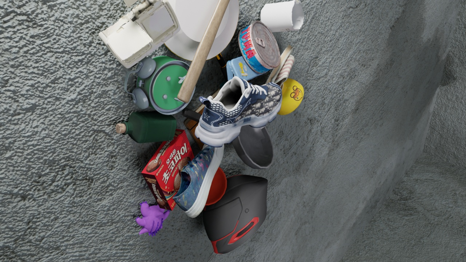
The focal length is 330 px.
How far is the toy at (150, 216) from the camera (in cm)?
88.6
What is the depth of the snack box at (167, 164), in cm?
83.3
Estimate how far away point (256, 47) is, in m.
0.85
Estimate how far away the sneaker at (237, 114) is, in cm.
78.5
